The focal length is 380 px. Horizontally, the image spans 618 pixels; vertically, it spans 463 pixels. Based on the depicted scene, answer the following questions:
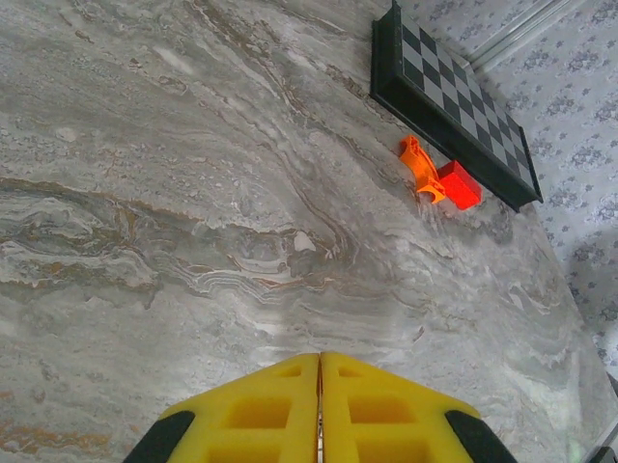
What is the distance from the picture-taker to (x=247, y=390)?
7.1 cm

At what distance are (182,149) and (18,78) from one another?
0.330 ft

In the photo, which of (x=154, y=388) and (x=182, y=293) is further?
(x=182, y=293)

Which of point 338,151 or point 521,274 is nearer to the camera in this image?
point 338,151

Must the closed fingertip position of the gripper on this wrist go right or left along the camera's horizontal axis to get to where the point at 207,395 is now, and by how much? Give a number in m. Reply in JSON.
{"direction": "left", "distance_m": 0.021}

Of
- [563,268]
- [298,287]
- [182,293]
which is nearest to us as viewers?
[182,293]

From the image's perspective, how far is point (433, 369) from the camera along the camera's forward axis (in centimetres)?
35.4

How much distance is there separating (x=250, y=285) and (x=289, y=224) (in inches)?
2.62

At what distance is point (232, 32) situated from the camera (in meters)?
0.36

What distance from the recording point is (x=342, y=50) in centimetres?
47.9

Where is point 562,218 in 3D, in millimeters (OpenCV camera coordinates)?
(497, -27, 750)

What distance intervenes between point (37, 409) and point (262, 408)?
162mm

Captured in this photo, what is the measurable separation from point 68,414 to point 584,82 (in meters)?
0.92

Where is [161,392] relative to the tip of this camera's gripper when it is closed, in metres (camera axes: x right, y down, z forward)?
(-0.085, 0.053, 0.114)

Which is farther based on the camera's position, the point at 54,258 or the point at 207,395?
the point at 54,258

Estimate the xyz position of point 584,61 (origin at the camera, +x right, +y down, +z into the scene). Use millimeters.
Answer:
(522, -330, 722)

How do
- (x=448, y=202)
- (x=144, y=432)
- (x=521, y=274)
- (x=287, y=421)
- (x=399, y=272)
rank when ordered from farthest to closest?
(x=521, y=274) → (x=448, y=202) → (x=399, y=272) → (x=144, y=432) → (x=287, y=421)

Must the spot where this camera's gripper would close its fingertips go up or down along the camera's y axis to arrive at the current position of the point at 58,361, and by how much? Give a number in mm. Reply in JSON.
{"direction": "down", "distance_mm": 28}

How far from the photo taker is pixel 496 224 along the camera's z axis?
573 millimetres

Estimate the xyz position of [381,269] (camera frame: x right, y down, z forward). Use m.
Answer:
(0.065, 0.036, 0.363)

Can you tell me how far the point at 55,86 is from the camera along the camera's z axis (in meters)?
0.23

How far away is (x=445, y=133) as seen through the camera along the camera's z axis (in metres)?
0.52

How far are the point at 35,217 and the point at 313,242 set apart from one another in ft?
0.63

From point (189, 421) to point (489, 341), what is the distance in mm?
443

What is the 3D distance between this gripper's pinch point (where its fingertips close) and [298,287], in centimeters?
20.0

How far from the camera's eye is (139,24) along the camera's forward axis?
293 millimetres

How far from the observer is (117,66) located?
0.875 feet
